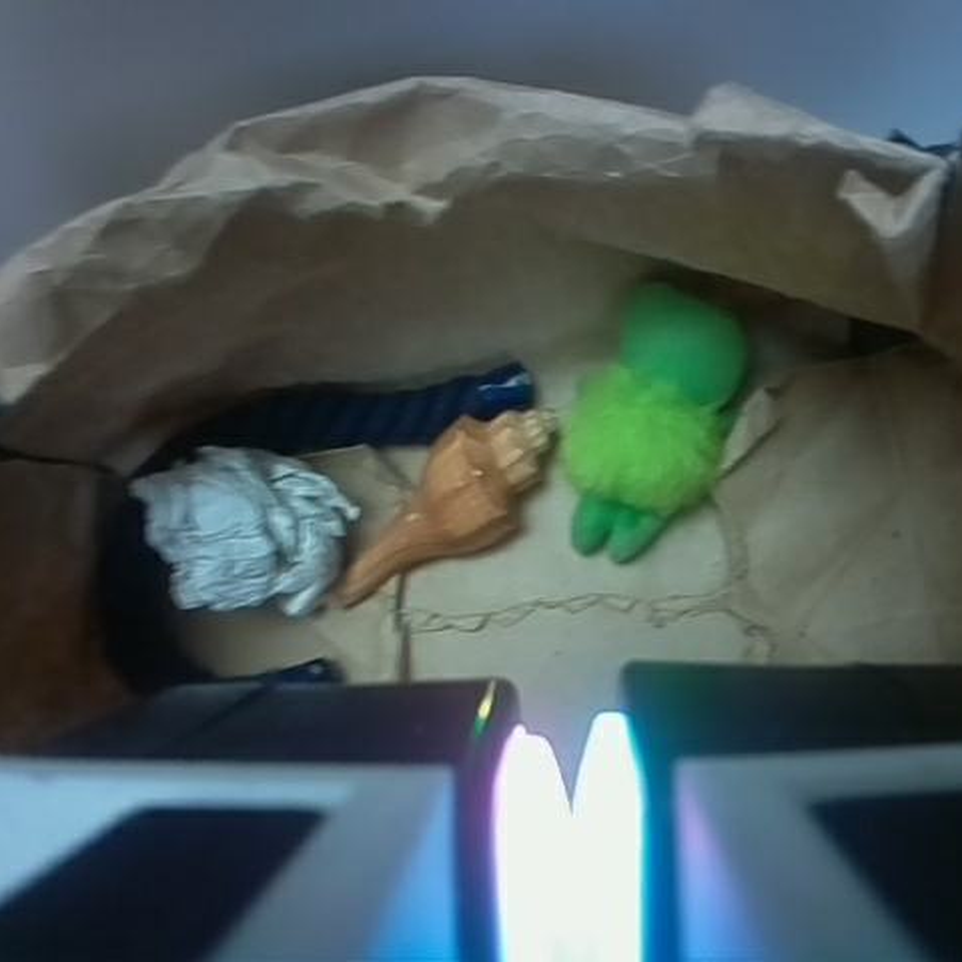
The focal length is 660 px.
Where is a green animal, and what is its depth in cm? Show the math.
Position in the image: (644, 429)
Edges: (592, 552), (707, 305)
Size in the image = sqrt((707 - 592)**2 + (552 - 305)**2) = 272 px
True size ~ 7.9 cm
Distance from the camera = focal length * true size / size in the image = 660 * 7.9 / 272 = 19.2 cm
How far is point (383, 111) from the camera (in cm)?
12.8
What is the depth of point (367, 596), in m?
0.211
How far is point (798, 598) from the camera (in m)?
0.196
